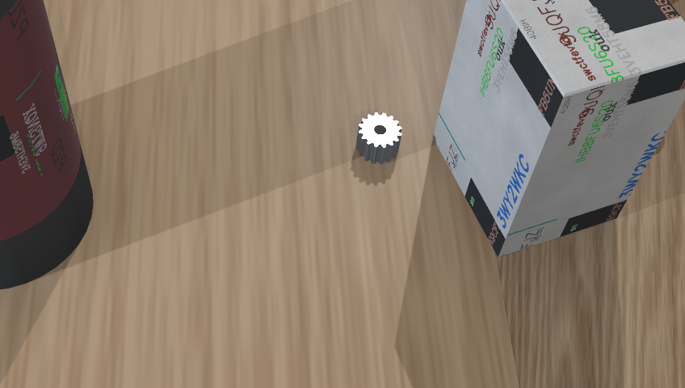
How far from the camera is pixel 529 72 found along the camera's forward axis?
1.278 ft

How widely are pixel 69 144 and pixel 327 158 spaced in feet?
0.45

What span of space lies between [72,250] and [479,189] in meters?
0.19

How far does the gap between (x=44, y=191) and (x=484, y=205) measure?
20.2cm

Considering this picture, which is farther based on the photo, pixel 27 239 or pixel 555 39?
pixel 27 239

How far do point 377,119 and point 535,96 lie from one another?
0.12 meters

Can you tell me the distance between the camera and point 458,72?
45.4 cm

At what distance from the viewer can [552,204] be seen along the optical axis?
44.5 centimetres

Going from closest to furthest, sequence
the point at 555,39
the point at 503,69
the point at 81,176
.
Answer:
the point at 555,39, the point at 503,69, the point at 81,176

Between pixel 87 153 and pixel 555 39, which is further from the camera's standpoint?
pixel 87 153

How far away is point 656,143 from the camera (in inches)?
17.12

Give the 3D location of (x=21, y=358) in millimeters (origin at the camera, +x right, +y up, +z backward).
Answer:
(-140, -72, -427)

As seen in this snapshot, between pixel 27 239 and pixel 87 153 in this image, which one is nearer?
pixel 27 239

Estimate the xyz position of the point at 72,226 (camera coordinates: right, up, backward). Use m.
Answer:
(-0.123, -0.015, -0.446)

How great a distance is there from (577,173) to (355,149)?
0.12 meters

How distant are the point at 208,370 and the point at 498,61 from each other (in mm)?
184

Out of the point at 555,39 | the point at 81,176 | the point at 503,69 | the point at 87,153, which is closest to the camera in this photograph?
the point at 555,39

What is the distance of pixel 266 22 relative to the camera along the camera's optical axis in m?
0.55

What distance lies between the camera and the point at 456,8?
0.56 metres

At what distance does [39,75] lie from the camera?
1.207 feet

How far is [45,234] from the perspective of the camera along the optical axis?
429mm

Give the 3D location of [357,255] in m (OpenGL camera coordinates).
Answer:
(0.007, -0.029, -0.468)

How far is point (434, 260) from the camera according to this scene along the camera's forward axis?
46.9 cm
